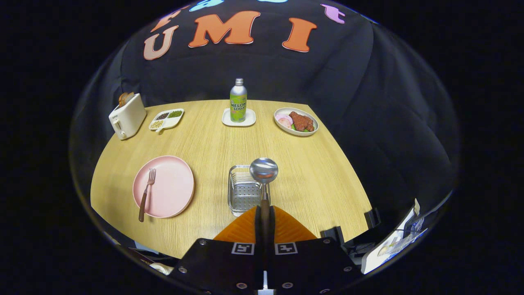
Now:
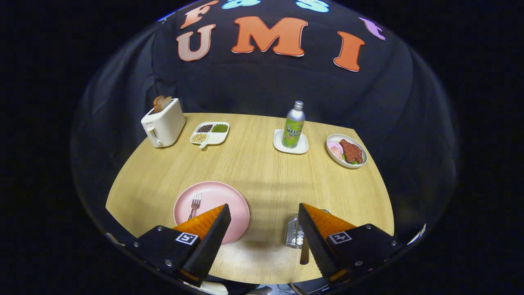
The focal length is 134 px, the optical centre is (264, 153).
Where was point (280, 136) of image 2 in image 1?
[229, 113]
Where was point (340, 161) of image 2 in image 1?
[289, 130]
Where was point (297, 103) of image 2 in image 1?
[237, 80]
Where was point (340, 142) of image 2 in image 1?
[290, 114]
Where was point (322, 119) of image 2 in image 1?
[275, 98]
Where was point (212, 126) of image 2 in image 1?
[168, 113]
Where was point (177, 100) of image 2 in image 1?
[138, 94]
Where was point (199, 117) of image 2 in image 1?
[158, 109]
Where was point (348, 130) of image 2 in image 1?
[300, 105]
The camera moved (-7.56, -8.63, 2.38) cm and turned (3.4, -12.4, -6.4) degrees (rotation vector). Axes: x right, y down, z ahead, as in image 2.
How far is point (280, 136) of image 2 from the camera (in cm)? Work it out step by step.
Match in image 1: (229, 113)
Lens distortion: too large to triangulate
Depth by eye ≈ 53.7 cm
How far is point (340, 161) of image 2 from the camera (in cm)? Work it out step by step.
Match in image 1: (289, 130)
Lens distortion: too large to triangulate
Depth by eye ≈ 42.8 cm
